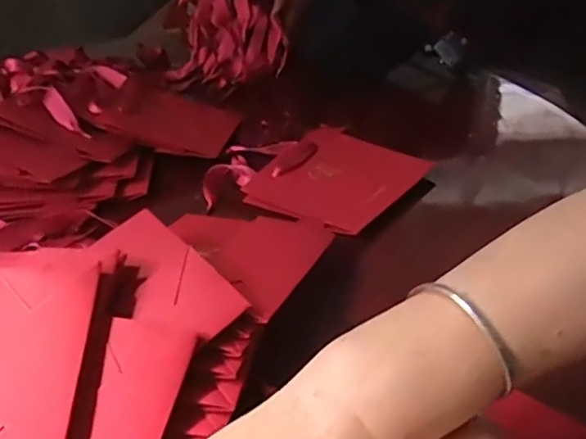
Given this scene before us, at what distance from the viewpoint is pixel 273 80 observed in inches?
35.69

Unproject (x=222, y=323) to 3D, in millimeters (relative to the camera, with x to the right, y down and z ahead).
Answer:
(-44, 64, 367)

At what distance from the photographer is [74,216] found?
1.806ft

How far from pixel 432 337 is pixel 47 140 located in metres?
0.528

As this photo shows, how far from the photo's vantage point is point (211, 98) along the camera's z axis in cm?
87.3

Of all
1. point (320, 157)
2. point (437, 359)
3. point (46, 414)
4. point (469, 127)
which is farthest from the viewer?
point (469, 127)

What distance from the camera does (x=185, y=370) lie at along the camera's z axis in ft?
1.136

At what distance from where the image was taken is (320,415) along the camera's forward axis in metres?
0.244

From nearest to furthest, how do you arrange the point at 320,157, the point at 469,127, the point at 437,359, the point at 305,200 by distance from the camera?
the point at 437,359
the point at 305,200
the point at 320,157
the point at 469,127

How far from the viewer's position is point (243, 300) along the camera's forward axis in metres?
0.373

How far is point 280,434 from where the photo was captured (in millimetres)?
246

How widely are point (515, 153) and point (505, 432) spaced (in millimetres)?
626

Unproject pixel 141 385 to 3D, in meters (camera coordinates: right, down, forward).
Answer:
(-0.086, 0.094, 0.339)

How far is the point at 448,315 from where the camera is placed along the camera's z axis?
9.79 inches

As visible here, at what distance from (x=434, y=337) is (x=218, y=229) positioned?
0.287 meters

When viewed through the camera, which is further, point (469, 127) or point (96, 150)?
point (469, 127)

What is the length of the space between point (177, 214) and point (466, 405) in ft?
1.430

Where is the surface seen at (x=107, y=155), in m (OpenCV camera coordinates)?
(-0.201, -0.070, 0.645)

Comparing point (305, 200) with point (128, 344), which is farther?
point (305, 200)

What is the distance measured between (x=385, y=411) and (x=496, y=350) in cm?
5.1

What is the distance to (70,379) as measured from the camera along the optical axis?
32.9 cm

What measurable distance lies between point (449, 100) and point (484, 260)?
687mm

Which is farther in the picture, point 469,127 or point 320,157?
point 469,127
